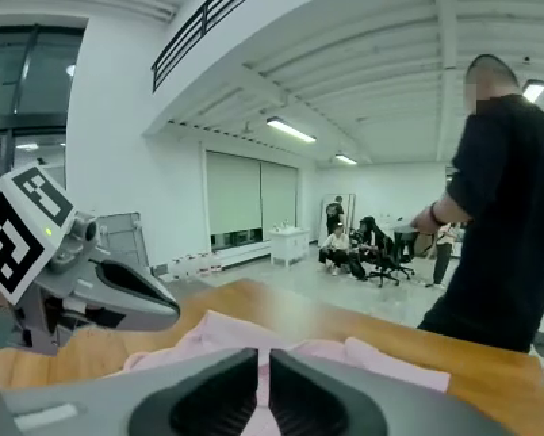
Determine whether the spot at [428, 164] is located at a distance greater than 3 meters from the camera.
yes

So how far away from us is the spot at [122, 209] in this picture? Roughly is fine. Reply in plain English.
That's 2.8 meters.

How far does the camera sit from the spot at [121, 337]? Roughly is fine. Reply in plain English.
It's 0.4 meters away.

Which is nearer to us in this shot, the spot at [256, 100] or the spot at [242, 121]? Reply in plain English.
It's the spot at [256, 100].

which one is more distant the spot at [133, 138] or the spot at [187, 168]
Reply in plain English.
That would be the spot at [187, 168].

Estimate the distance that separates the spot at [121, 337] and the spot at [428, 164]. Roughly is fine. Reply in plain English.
It's about 6.7 meters.

